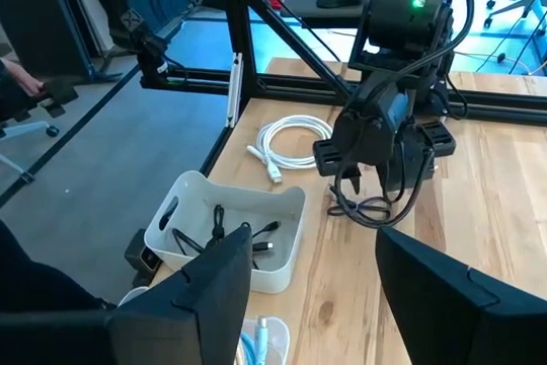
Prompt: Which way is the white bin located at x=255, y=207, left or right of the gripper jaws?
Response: left

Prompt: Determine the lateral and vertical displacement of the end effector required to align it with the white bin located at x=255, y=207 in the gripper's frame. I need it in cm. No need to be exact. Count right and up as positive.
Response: [-6, -16]

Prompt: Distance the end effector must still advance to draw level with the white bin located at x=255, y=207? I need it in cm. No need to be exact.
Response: 38

